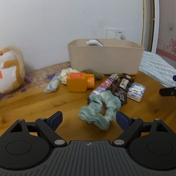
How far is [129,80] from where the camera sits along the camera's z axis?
0.28 metres

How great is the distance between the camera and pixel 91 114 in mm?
184

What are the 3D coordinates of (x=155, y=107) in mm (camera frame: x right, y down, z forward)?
(187, 54, 234)

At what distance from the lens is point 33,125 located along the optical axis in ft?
0.28

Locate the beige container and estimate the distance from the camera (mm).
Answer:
(105,61), 340 mm

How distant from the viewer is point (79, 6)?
15.81 inches

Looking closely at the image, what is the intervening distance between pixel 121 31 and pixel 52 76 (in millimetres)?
541

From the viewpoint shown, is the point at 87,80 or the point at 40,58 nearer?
the point at 87,80

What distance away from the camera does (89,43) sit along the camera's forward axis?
31.1 cm

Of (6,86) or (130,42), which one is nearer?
(6,86)

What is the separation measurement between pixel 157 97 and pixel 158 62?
289 millimetres

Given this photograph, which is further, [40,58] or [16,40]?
[40,58]

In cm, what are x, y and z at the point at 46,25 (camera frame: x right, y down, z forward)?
(-20.1, -30.4, 39.1)

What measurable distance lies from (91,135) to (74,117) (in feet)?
0.20

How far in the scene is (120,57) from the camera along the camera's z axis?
12.85 inches

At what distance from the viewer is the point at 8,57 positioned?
0.27 meters

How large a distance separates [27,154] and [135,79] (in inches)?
15.67

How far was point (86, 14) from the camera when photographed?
0.44 metres
